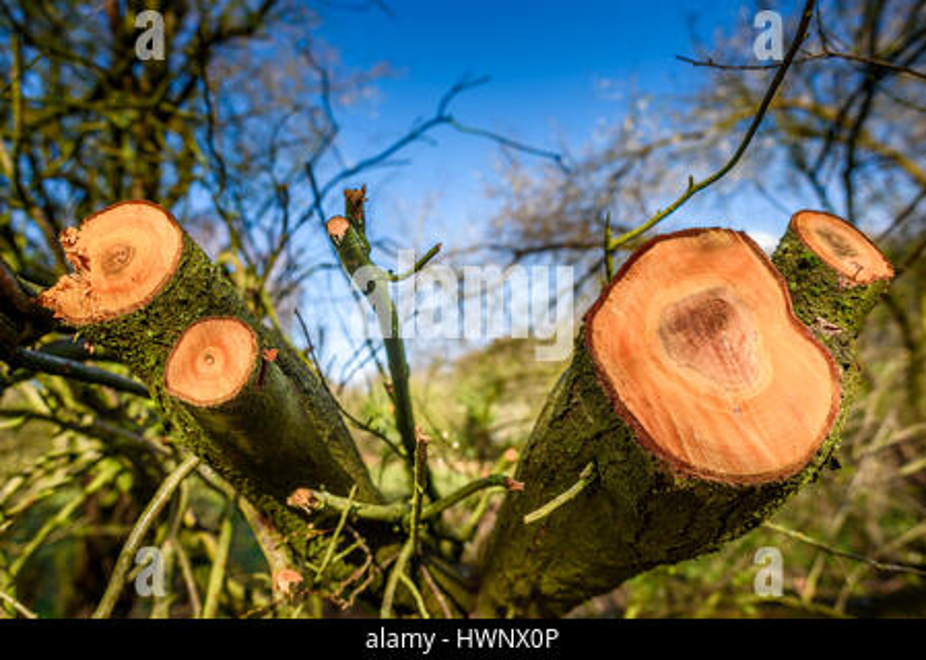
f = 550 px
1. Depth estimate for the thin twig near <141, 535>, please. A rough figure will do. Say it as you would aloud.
thirty-eight centimetres
